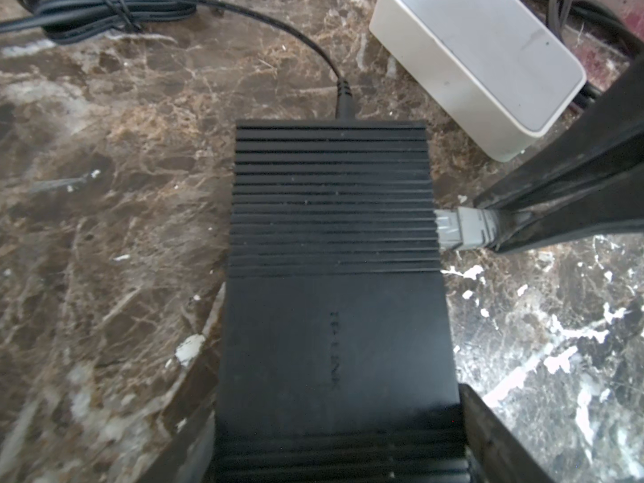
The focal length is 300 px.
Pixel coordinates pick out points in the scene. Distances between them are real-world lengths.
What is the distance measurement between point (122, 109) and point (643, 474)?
0.860 ft

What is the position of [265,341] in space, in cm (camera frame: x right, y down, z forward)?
(-1.5, 2.5, 8.4)

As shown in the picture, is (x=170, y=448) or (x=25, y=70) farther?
(x=25, y=70)

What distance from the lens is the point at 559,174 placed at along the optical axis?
0.275ft

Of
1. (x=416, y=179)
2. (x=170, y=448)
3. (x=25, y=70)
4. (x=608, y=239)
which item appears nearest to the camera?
(x=170, y=448)

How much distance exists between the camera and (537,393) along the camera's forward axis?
0.123 m

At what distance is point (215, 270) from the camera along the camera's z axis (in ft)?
0.378

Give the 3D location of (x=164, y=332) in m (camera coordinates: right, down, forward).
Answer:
(-0.053, 0.029, 0.107)

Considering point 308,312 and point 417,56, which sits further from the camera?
point 417,56

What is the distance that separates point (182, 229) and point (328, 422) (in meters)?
0.082

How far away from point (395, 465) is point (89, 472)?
0.294 feet

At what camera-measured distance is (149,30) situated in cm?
13.6

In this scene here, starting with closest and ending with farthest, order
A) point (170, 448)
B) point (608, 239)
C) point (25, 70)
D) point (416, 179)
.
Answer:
point (170, 448) < point (416, 179) < point (25, 70) < point (608, 239)

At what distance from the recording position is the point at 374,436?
78mm

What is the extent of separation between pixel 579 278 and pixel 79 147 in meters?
0.227

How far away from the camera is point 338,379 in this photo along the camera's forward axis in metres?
0.081

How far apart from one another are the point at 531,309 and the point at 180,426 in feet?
0.485

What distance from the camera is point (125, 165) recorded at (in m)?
0.120

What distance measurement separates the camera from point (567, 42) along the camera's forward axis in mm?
188

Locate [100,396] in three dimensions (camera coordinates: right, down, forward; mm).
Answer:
(-69, 45, 100)

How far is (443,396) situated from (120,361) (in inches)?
3.97

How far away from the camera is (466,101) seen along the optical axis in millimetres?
141

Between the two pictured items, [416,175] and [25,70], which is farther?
[25,70]
